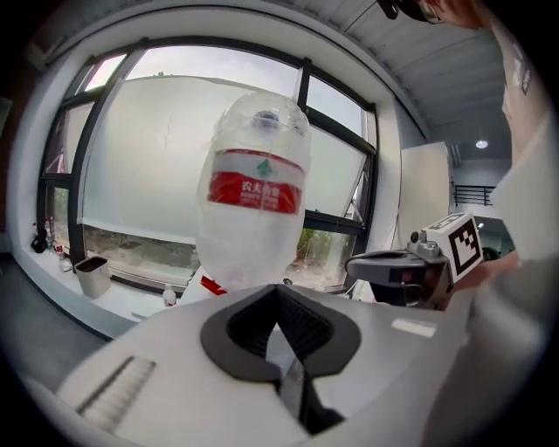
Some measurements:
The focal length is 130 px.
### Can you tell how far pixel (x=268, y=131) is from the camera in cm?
20.5 cm

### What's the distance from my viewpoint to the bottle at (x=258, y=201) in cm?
21.8 cm

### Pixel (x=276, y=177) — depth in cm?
22.3 cm

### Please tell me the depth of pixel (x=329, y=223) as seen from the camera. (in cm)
101.6 cm

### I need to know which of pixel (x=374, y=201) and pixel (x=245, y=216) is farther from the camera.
Pixel (x=374, y=201)

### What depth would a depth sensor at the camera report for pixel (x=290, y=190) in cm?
24.2 cm

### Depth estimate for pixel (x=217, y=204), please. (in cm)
21.8 cm

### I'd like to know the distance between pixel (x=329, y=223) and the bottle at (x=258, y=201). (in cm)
91.5 cm

